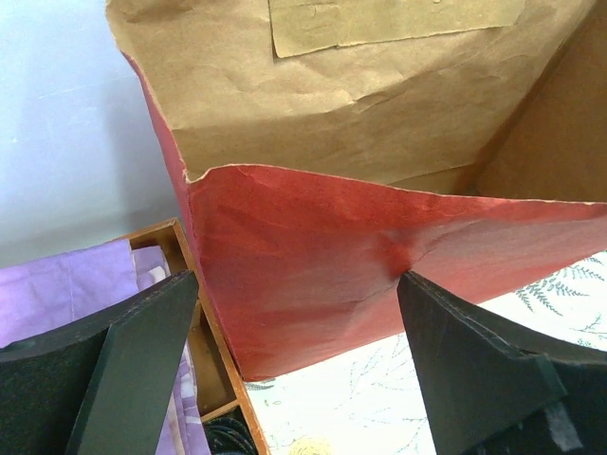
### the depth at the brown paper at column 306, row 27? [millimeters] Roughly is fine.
196 mm

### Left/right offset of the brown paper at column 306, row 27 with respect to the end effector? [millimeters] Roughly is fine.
right 5 mm

